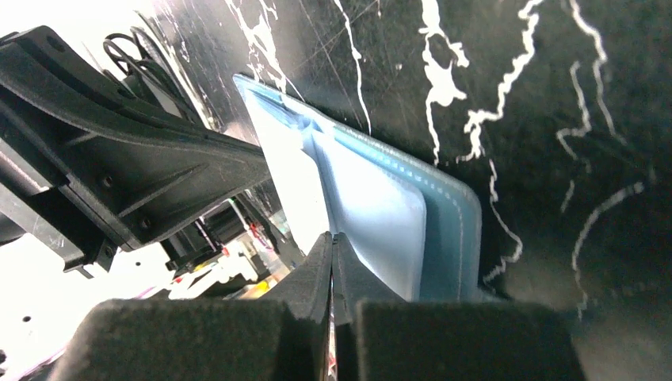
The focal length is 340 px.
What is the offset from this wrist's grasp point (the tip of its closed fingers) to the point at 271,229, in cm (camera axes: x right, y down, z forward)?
(-9.2, 3.2, 34.4)

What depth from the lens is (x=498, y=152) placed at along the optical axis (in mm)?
71

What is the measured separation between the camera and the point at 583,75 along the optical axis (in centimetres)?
5.0

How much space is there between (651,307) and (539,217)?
0.077ft

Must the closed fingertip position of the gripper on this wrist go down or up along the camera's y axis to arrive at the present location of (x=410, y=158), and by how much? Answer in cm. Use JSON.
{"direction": "up", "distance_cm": 2.9}

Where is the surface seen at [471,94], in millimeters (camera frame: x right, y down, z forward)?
(27, -20, 68)

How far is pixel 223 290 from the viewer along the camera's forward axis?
61.20 inches

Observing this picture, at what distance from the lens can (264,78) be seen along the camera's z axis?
0.16 meters

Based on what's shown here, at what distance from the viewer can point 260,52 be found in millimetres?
147

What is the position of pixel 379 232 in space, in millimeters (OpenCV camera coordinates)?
(14, 13, 114)

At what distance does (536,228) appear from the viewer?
2.92 inches

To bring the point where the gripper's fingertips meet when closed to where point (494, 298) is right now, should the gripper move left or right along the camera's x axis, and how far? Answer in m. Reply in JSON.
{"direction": "right", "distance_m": 0.049}

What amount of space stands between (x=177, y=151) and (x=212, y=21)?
0.228 feet

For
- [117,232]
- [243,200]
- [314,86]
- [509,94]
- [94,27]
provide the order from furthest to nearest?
1. [243,200]
2. [94,27]
3. [117,232]
4. [314,86]
5. [509,94]

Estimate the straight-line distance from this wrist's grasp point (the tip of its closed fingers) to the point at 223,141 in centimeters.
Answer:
8.2

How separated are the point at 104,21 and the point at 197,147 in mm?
371

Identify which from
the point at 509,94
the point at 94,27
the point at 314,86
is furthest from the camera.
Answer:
the point at 94,27

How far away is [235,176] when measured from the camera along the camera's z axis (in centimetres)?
18.7

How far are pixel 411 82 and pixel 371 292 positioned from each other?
0.167ft

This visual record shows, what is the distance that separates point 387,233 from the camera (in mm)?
109

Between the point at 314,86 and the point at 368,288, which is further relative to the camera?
the point at 314,86

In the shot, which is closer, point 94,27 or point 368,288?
point 368,288

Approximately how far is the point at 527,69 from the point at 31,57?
0.17 m

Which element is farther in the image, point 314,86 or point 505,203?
point 314,86

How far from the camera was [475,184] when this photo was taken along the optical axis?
82mm

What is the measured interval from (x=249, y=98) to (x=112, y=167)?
7.3 cm

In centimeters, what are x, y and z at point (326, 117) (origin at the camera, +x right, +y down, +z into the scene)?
(-0.4, -2.7, 12.2)
